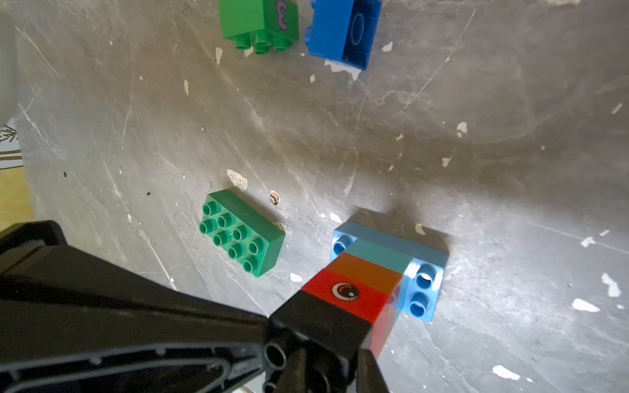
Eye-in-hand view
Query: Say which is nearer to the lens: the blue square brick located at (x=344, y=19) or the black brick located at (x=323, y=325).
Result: black brick
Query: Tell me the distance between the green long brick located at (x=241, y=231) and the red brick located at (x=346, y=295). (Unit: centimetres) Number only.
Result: 11.1
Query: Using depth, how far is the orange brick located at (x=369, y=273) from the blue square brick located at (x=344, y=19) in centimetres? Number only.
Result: 10.3
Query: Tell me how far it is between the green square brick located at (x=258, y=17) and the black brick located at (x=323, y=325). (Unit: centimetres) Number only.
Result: 13.6
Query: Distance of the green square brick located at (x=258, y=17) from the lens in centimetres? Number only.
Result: 14.6
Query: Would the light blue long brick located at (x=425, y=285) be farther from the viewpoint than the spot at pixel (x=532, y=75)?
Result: yep
